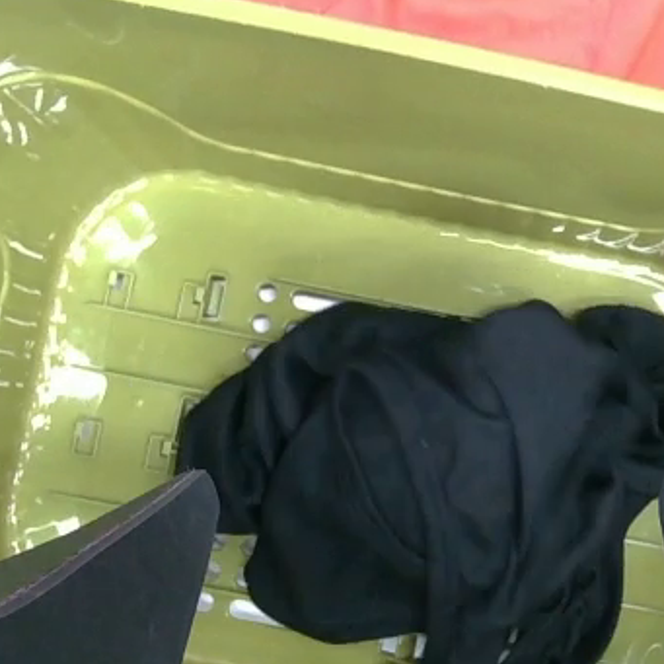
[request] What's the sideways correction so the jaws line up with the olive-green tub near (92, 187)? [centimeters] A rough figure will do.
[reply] Left: 17 cm.
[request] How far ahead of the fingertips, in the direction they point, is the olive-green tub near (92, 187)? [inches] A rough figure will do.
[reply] About 9 in.
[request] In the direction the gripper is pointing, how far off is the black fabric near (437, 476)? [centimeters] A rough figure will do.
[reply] About 9 cm.
